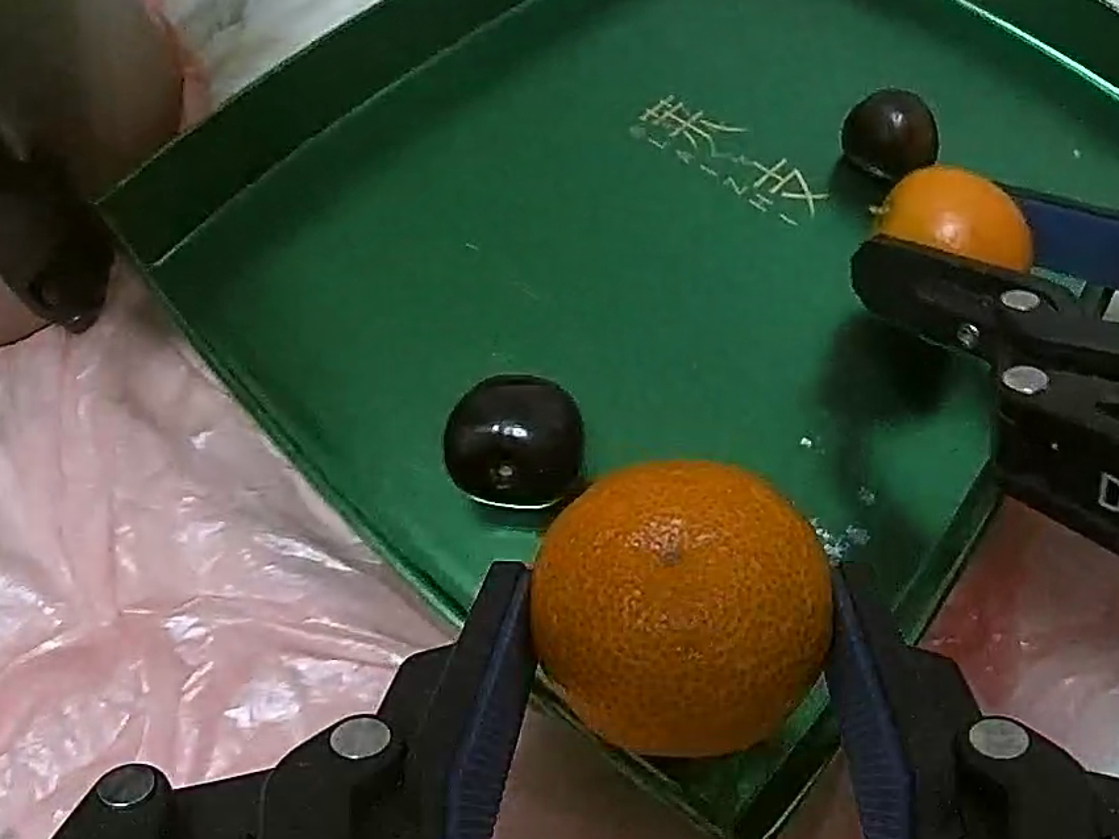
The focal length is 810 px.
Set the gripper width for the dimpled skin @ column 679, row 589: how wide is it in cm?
4 centimeters.
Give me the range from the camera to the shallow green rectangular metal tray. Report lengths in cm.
23 centimeters.
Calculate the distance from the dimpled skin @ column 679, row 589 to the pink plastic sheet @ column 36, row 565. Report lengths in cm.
17 centimeters.
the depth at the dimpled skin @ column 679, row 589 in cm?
10 centimeters.
